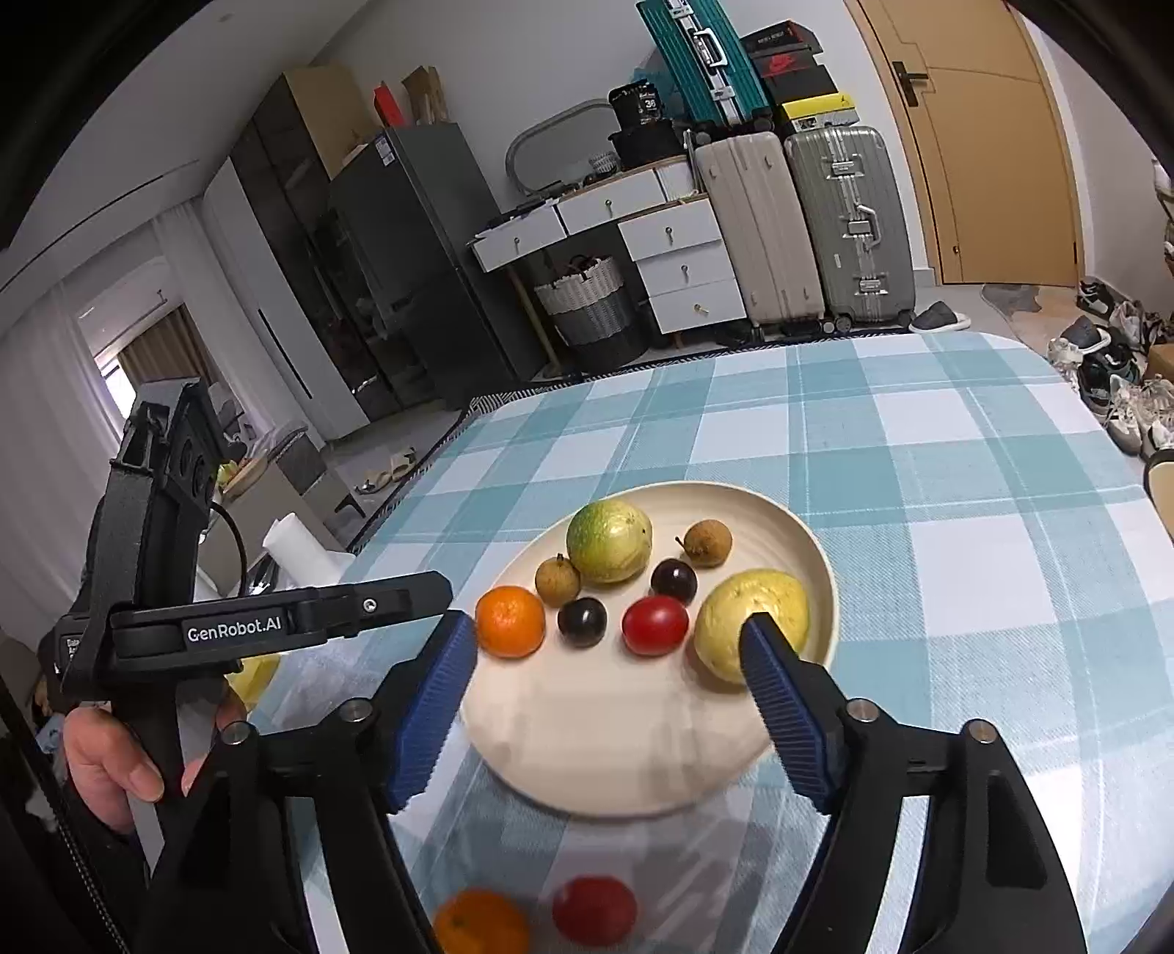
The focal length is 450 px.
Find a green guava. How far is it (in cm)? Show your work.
Position in the image: (610, 541)
Opposite edges: (609, 498), (609, 585)
Size in the image = 585 - 498 = 87 px
Real size ≈ 5.0 cm
Distance from the camera = focal length * real size / size in the image = 450 * 5.0 / 87 = 25.9 cm
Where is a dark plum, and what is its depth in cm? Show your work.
Position in the image: (582, 621)
Opposite edges: (558, 629), (607, 617)
Size in the image = sqrt((607 - 558)^2 + (629 - 617)^2) = 50 px
Real size ≈ 2.7 cm
Distance from the camera = focal length * real size / size in the image = 450 * 2.7 / 50 = 24.3 cm
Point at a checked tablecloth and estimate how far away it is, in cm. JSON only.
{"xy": [954, 514], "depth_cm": 20.9}
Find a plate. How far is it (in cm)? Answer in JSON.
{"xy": [624, 764], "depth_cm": 18.3}
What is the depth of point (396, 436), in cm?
276.2
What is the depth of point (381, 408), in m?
3.011
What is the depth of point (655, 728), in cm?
19.2
